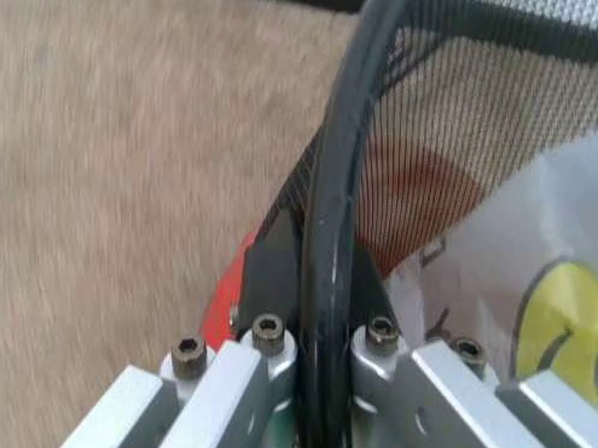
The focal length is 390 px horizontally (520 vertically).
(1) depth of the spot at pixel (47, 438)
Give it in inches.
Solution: 12.1 inches
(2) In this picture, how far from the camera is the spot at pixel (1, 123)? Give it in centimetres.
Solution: 33.4 centimetres
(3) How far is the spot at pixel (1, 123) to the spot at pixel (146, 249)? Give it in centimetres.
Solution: 15.5 centimetres
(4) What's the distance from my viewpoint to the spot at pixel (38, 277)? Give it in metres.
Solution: 0.326 metres
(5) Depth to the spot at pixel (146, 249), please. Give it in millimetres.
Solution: 365 millimetres
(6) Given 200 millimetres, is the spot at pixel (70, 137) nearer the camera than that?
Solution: nope
